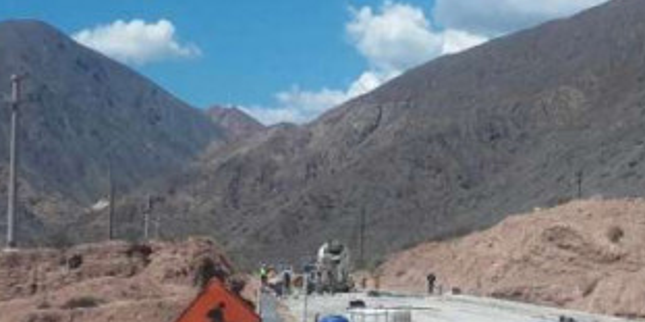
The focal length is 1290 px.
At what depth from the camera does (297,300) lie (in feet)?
164

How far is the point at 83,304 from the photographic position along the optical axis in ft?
76.6

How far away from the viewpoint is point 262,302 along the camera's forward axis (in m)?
39.2

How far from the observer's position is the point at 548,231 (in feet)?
172

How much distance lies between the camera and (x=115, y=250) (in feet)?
116

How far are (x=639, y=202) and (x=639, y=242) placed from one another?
6437 millimetres

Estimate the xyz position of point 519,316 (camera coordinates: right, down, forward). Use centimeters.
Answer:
(600, 475, 3903)

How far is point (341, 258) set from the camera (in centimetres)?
5546

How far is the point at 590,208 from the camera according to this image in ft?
178

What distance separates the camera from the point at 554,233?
52.0m

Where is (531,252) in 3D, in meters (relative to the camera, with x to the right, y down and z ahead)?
(8.49, 3.70, 51.89)

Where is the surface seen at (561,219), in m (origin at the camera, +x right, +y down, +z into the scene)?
(10.10, 2.46, 54.17)

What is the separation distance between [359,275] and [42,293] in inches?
1871

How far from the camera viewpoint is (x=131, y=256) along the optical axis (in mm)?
34884

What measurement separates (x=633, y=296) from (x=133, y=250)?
15.4 meters

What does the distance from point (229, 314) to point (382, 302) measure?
32892 mm
